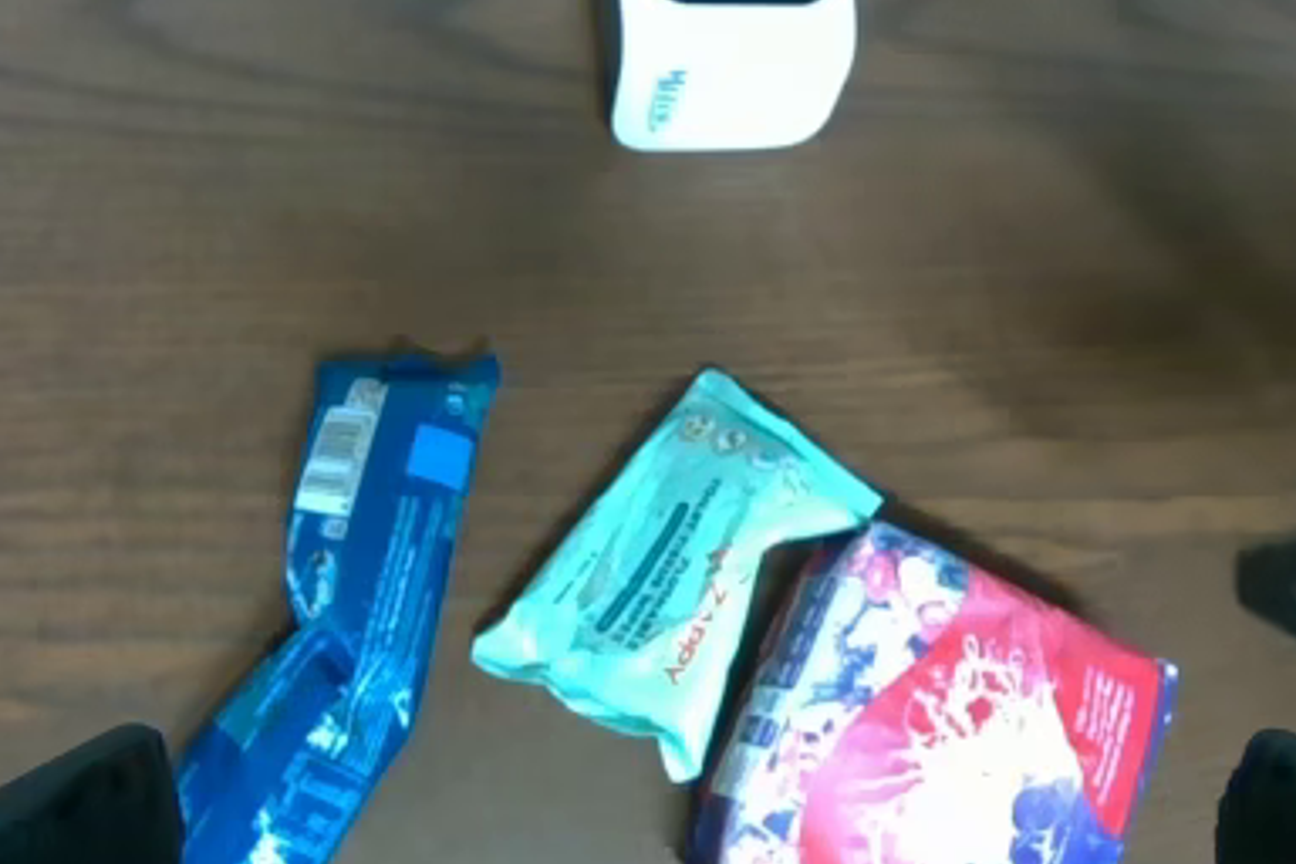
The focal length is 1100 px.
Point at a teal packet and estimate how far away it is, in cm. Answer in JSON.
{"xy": [622, 626], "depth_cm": 34.7}
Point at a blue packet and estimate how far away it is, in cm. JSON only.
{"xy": [298, 744], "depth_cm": 30.8}
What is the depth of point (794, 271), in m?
0.432
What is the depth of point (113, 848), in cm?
8.5
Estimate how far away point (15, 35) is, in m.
0.389
